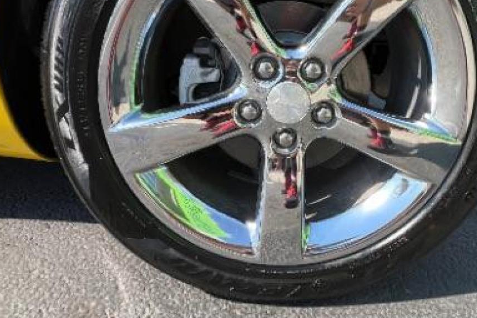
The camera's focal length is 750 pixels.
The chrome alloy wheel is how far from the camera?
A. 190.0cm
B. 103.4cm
B.
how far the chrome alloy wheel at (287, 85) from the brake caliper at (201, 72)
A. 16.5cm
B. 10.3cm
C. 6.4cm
A.
